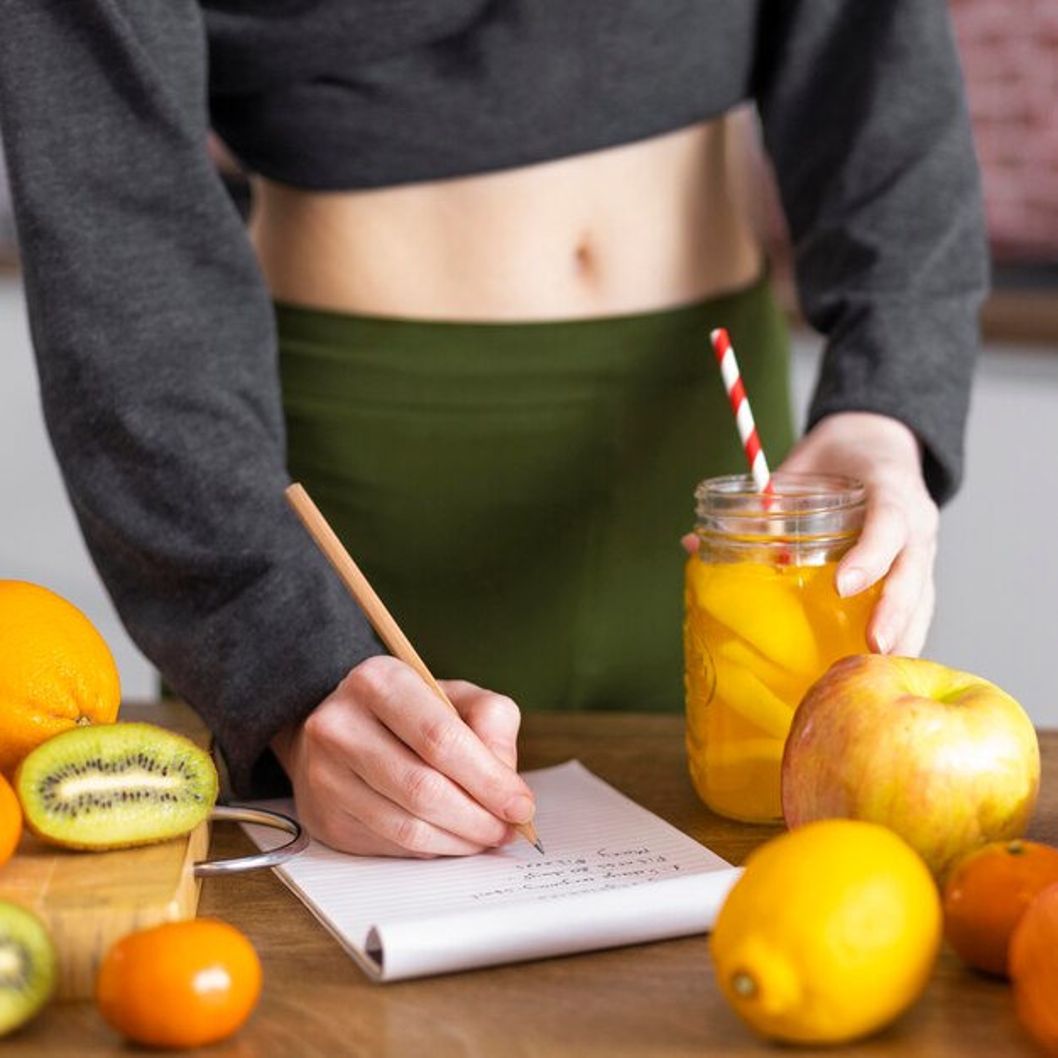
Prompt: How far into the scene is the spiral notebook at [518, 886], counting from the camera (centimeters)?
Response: about 88.8 centimeters

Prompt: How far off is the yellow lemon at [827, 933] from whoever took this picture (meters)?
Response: about 0.742 meters

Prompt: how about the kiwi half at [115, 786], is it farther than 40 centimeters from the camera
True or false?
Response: true

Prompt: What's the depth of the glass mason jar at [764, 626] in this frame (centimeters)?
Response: about 95.0 centimeters

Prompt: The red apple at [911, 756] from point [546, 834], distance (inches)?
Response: about 6.3 inches

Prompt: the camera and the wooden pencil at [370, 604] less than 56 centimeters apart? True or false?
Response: false

